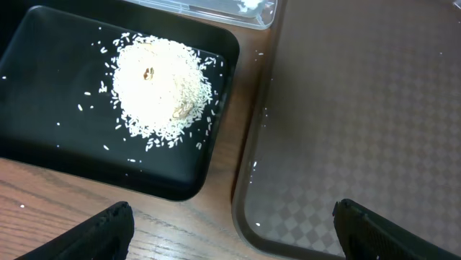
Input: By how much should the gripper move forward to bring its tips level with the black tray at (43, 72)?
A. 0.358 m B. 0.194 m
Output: B. 0.194 m
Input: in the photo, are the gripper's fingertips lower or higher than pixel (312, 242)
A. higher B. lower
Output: A. higher
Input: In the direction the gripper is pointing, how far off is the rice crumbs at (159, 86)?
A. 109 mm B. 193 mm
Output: B. 193 mm
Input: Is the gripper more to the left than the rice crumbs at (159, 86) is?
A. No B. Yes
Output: A. No
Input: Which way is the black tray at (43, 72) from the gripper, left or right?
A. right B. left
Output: B. left
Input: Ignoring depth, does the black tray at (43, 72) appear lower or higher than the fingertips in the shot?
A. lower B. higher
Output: B. higher
